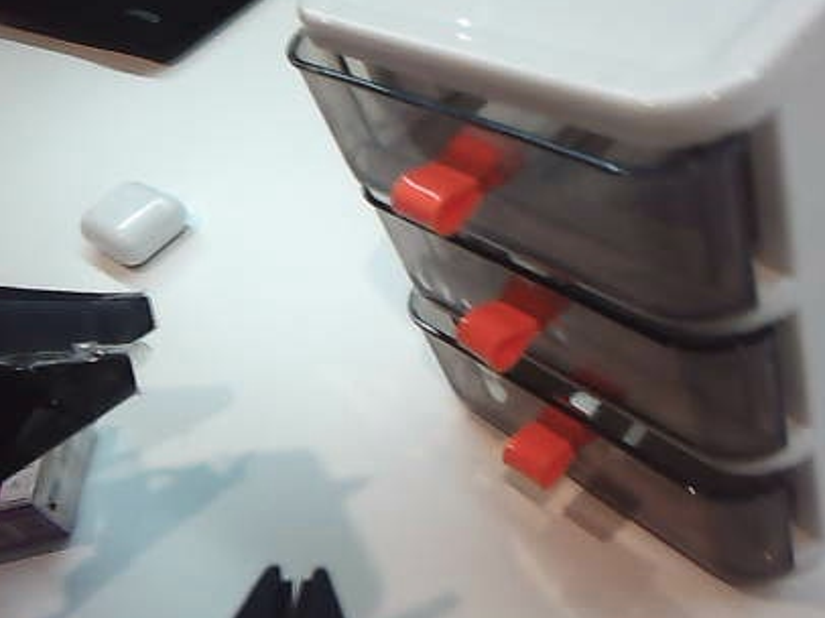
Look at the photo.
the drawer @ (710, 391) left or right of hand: right
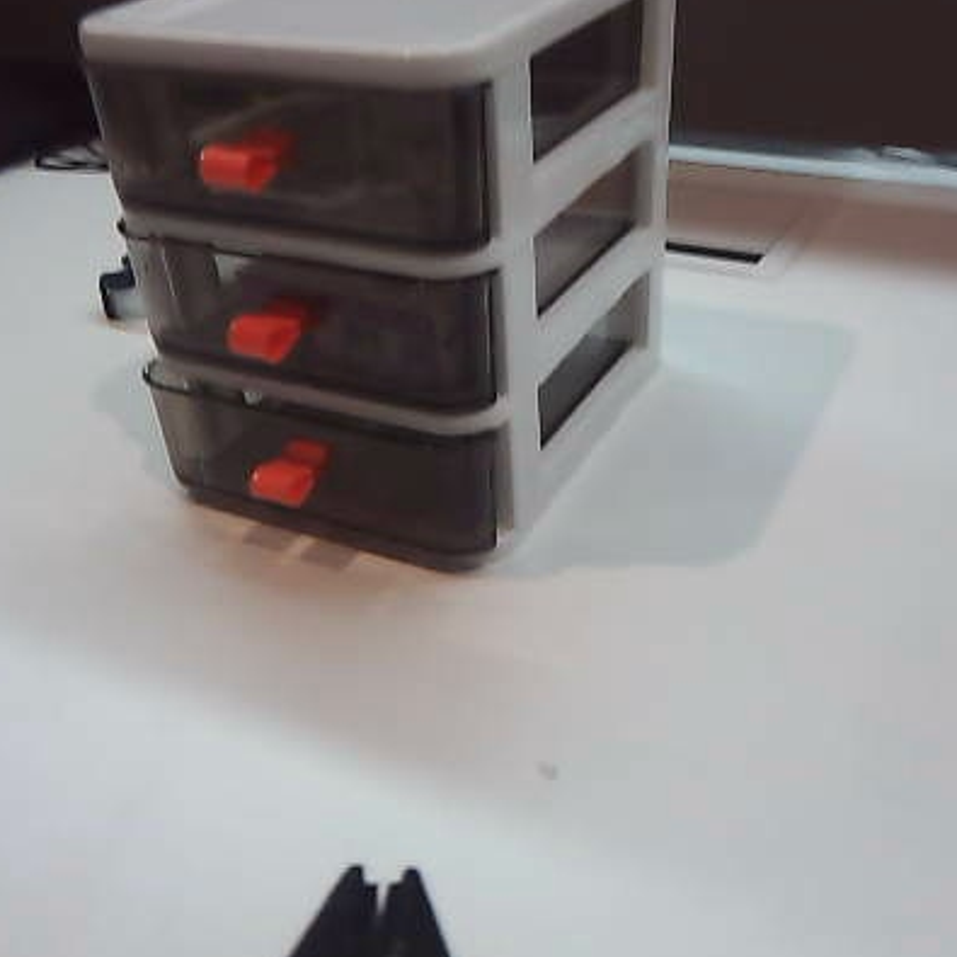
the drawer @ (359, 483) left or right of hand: left
